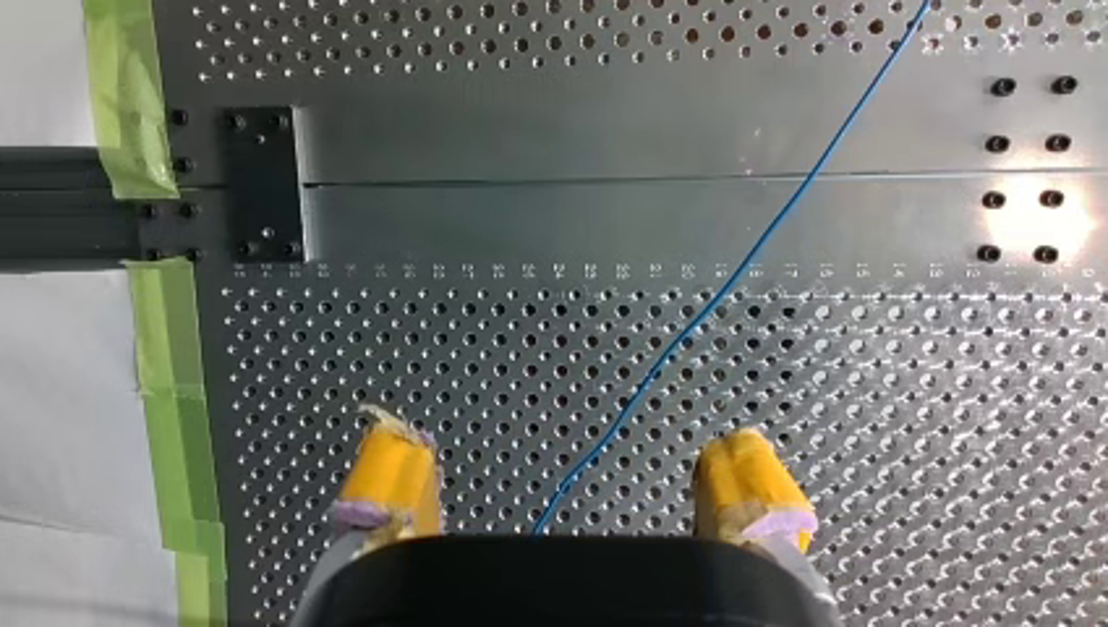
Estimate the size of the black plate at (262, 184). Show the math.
Actual span: about 9.6 cm
Edges: (253, 108), (268, 259)
Span in pixels = sqrt((268 - 253)^2 + (259 - 108)^2) = 152 px
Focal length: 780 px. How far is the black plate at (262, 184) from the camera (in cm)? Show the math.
Depth = focal length * actual span / span in pixels = 780 * 9.6 / 152 = 49.3 cm
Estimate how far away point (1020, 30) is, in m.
0.422
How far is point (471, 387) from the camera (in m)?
0.519
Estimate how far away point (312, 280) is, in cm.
52.4
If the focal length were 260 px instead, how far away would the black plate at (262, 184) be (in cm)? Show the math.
Depth = focal length * actual span / span in pixels = 260 * 9.6 / 152 = 16.4 cm
